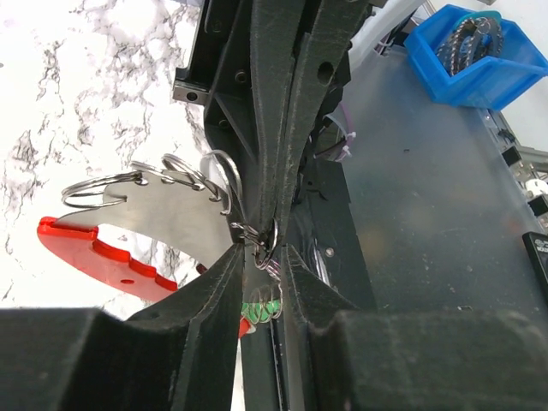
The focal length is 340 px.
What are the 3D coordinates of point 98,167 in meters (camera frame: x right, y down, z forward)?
(-0.184, -0.044, 0.346)

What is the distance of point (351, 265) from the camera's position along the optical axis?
0.395 metres

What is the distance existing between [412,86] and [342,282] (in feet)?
1.511

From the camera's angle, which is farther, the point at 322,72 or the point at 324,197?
the point at 324,197

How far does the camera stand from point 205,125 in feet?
0.602

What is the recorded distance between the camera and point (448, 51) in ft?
2.085

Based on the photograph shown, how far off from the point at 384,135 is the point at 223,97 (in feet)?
1.410

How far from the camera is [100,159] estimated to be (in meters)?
0.351

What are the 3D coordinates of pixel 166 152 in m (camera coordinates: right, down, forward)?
(-0.126, -0.065, 0.384)

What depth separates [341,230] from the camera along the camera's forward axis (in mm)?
414

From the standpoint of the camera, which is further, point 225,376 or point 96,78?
point 96,78

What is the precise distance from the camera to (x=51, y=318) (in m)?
0.033

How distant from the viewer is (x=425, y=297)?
16.17 inches

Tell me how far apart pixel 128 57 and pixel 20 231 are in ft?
0.863

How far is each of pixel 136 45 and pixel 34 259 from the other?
0.313m

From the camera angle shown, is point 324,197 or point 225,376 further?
point 324,197

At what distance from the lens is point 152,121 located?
1.311 ft

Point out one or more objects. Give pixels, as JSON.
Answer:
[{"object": "keyring", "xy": [200, 179]}]
